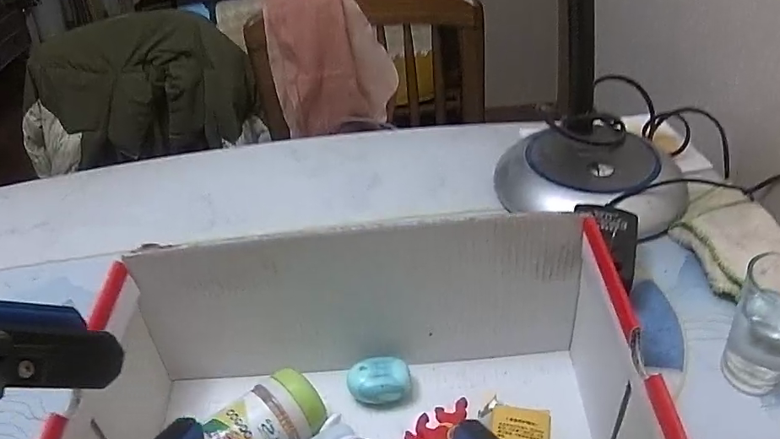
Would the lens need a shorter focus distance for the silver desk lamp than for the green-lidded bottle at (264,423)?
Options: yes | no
no
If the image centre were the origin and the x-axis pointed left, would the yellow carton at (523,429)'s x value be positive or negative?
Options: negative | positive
negative
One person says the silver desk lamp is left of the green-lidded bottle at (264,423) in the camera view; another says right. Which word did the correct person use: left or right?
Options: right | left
right
